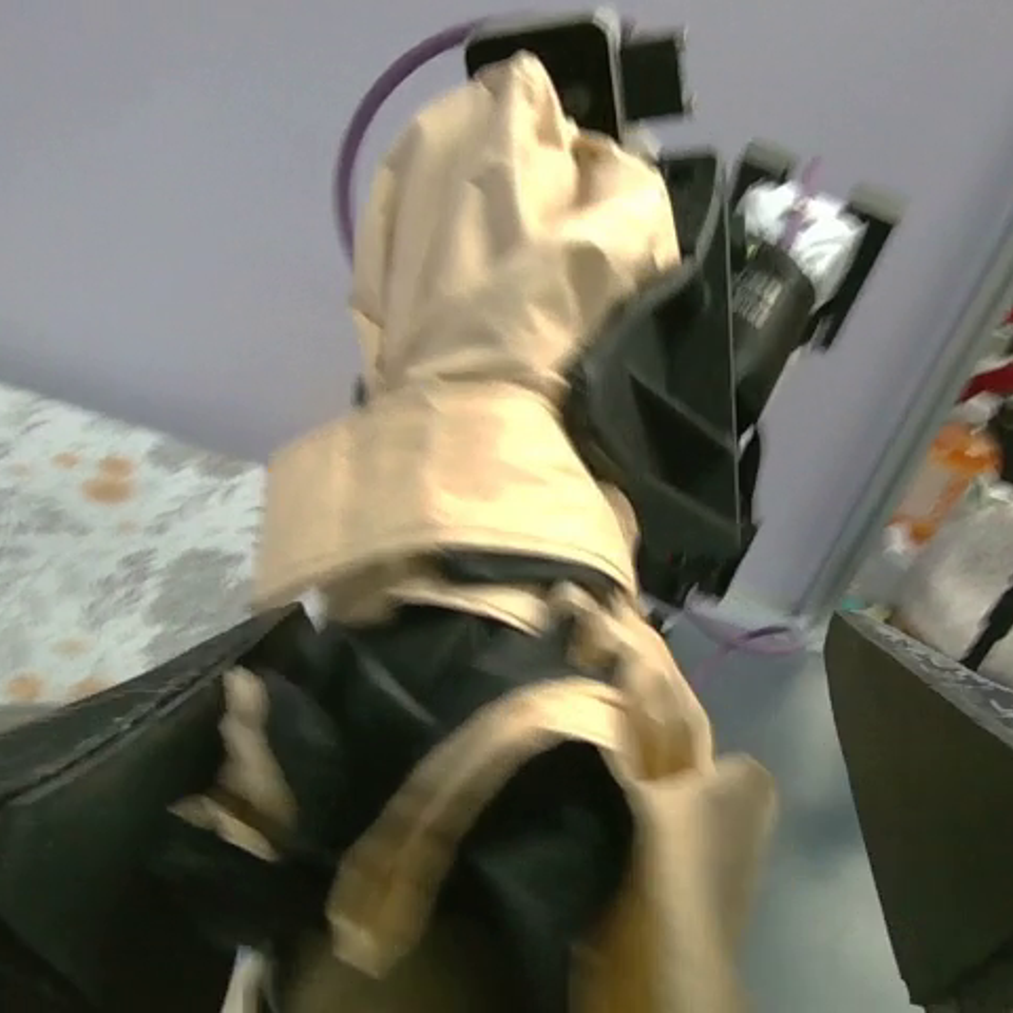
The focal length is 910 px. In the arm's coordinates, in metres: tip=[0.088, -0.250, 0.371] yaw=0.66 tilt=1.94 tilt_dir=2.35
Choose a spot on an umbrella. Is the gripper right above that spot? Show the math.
Umbrella: pixel (480, 486)
Where the gripper would land: below the image
Error right in the image: about -0.019 m
Error up in the image: about -0.015 m, ignoring height (the point only appears above the landing spot because of the viewpoint)
Image right, in the arm's axes = (cos(yaw), sin(yaw)) = (cos(0.66), sin(0.66)) = (0.790, 0.613)
Image up, in the arm's axes = (-sin(yaw), cos(yaw)) = (-0.613, 0.790)
Move = error right * image right + error up * image up = -0.019 * (0.790, 0.613) + (-0.015) * (-0.613, 0.790) = (-0.006, -0.023) m
New position = tip + move = (0.088, -0.250) + (-0.006, -0.023) = (0.082, -0.273) m
Distance to move = sqrt((-0.006)^2 + (-0.023)^2) = 0.024 m
Lined up (within 0.02 m)? 0.024 >= 0.02, so no
